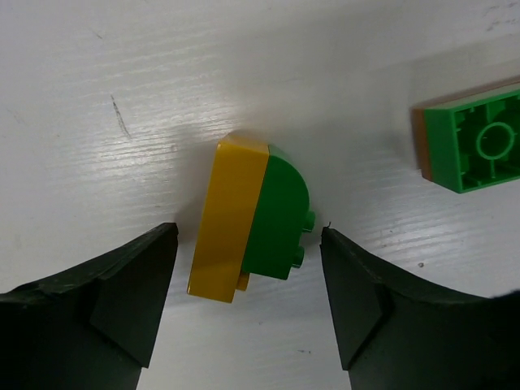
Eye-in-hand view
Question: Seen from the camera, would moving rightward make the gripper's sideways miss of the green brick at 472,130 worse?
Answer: No.

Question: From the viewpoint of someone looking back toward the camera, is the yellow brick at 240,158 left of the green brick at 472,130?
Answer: No.

